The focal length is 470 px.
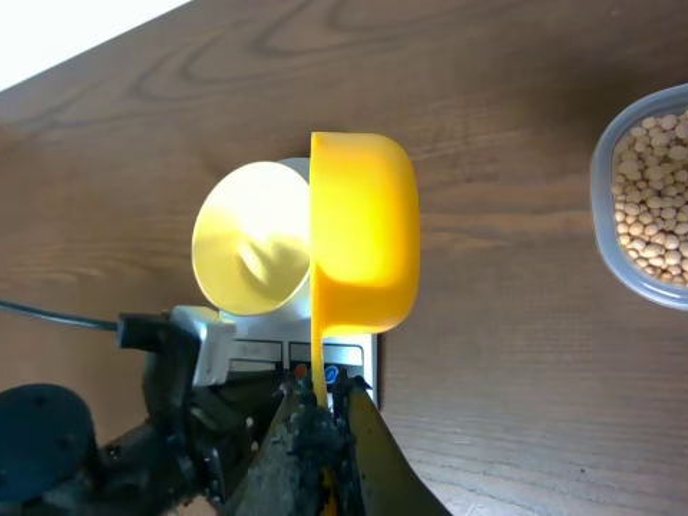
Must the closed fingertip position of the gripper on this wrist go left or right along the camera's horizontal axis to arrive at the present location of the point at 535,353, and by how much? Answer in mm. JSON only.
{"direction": "right", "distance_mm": 136}

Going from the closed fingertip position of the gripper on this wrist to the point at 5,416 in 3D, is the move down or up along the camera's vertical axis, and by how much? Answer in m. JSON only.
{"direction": "down", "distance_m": 0.038}

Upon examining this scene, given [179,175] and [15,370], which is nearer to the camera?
[179,175]

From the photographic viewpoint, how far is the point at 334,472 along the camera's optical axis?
6.6 cm

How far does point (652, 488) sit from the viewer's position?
28.5cm

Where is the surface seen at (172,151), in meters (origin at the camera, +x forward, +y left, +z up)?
(0.530, 0.201, 0.125)

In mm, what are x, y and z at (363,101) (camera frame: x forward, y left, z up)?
(427, -17, 144)

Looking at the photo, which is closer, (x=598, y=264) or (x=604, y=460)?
(x=604, y=460)

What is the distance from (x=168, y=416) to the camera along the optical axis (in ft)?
0.937

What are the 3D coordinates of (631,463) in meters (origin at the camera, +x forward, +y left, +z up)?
(0.291, -0.173, -0.124)

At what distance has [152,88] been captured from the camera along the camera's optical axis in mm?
572

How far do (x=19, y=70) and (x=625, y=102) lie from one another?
839 mm

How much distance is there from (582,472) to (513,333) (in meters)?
0.093

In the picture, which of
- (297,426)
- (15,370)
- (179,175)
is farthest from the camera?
(15,370)

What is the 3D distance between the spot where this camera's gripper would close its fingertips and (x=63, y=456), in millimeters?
163

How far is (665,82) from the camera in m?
0.323

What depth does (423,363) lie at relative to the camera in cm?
35.7

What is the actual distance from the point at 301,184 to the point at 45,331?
456 mm

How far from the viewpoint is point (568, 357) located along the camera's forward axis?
1.039 ft

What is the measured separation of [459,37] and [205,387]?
34.5 cm

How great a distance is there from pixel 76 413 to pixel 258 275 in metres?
0.198

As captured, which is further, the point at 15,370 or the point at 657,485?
the point at 15,370

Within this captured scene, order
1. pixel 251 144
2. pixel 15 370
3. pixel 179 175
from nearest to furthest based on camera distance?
pixel 251 144, pixel 179 175, pixel 15 370

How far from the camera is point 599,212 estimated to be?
25.9 cm

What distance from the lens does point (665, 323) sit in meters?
0.297

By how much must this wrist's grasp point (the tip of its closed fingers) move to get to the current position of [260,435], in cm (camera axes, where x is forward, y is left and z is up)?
(23.6, 5.4, -9.3)

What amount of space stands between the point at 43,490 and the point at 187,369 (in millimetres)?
97
